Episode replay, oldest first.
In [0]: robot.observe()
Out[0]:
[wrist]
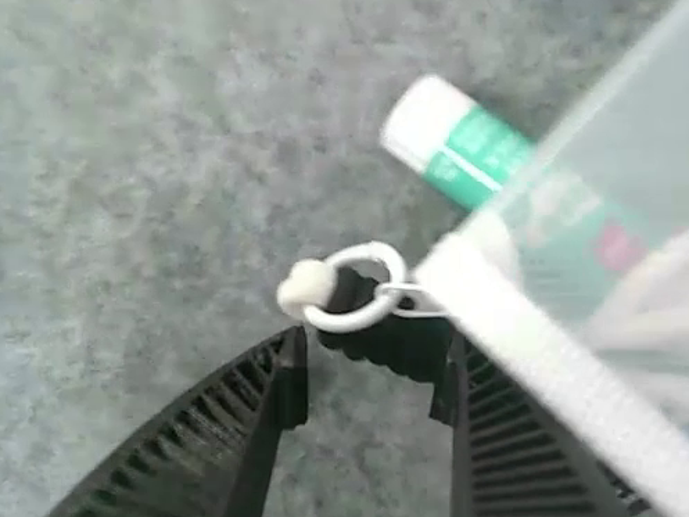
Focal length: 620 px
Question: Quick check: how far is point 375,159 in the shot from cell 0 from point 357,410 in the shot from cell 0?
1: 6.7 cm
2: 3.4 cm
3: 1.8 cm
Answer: 1

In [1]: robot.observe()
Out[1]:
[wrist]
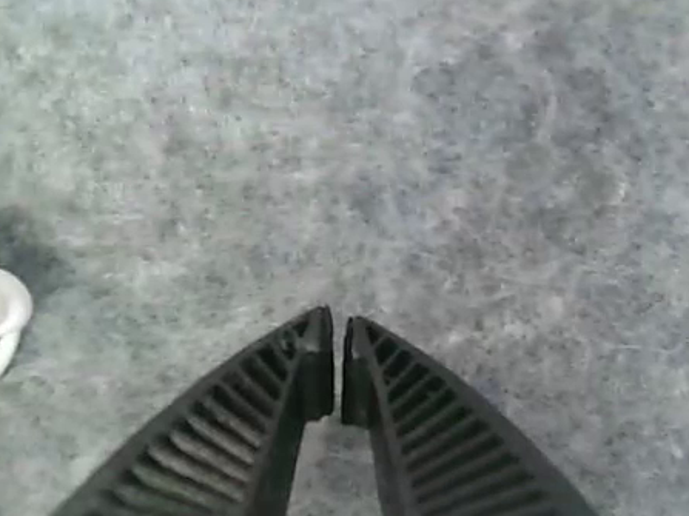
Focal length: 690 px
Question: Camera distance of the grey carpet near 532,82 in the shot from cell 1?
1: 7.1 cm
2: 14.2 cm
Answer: 2

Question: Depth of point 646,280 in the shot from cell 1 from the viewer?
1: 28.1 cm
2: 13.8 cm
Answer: 2

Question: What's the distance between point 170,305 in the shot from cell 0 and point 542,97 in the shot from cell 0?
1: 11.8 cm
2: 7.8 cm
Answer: 1

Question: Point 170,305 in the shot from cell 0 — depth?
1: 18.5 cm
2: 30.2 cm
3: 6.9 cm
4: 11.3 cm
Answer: 1

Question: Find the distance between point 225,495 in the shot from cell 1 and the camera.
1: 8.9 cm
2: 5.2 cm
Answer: 1

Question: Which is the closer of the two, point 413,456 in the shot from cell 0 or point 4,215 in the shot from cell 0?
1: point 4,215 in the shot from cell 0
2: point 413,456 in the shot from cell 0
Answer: 2

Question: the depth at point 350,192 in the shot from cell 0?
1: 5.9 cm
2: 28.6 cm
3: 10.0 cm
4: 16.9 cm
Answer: 4

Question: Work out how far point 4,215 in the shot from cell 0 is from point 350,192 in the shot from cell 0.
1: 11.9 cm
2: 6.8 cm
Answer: 1

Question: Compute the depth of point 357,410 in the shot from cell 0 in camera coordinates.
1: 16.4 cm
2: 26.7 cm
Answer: 1

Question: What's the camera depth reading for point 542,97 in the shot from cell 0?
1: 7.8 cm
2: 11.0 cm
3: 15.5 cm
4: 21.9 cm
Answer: 3

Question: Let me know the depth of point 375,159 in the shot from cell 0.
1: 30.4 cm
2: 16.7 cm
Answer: 2

